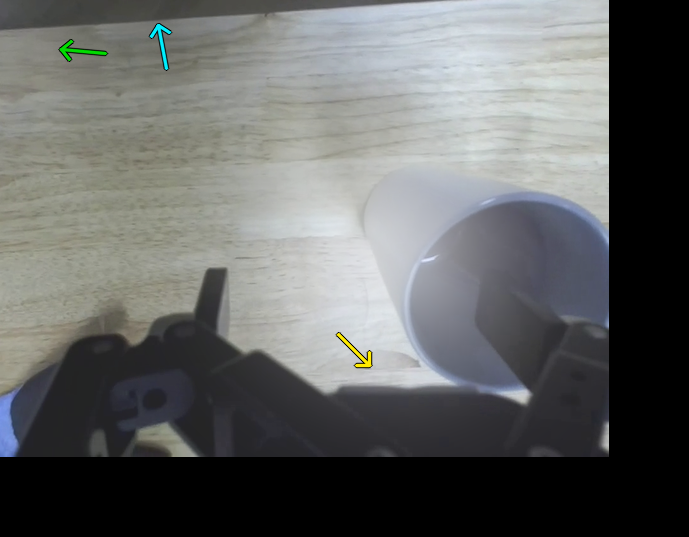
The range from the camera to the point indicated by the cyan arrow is 26.8 cm.
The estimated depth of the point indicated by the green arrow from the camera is 26.8 cm.
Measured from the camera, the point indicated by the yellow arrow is 33.8 cm away.
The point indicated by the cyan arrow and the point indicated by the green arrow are 6.1 cm apart.
